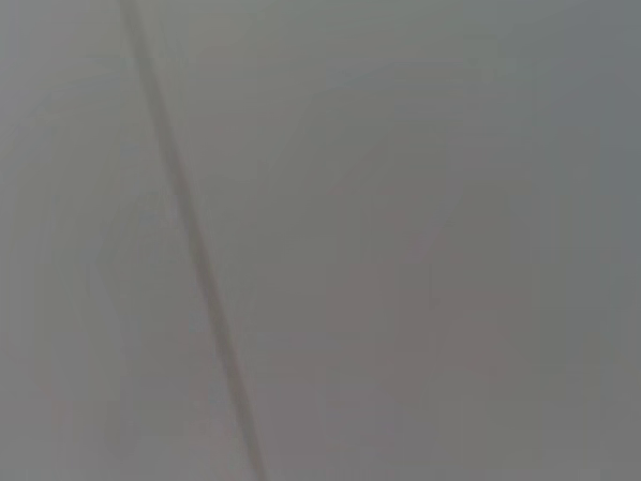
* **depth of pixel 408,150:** 42.3 centimeters
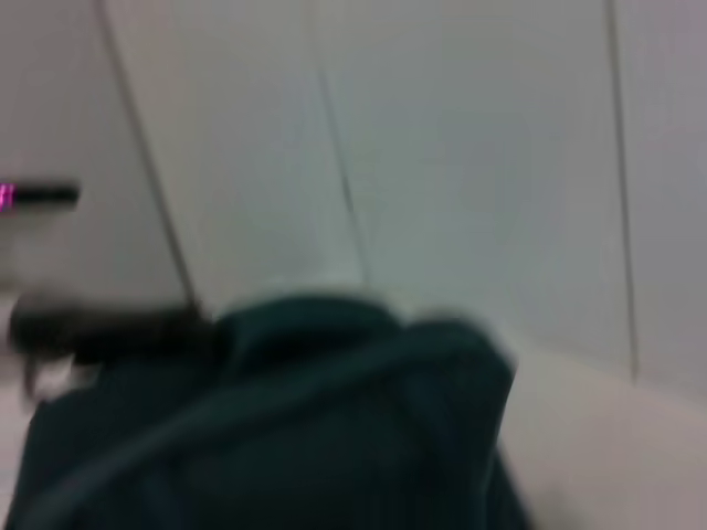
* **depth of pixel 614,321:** 52.8 centimeters
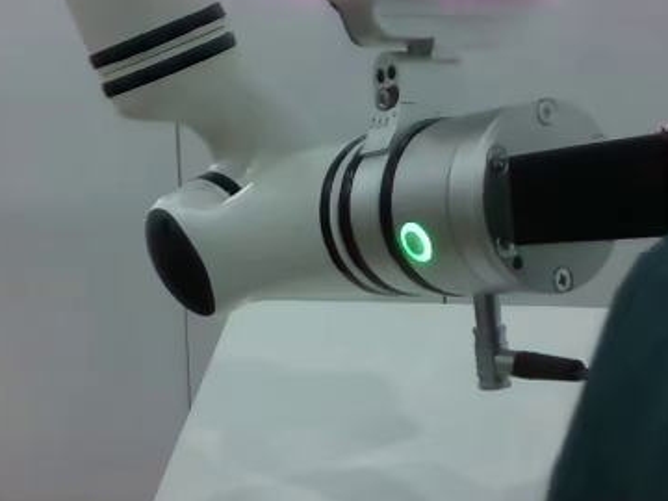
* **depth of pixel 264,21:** 139.6 centimeters
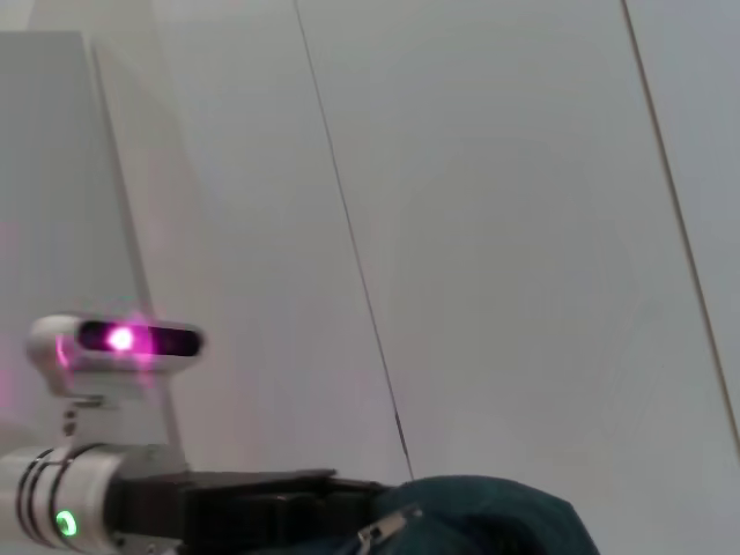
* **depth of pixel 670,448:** 49.7 centimeters
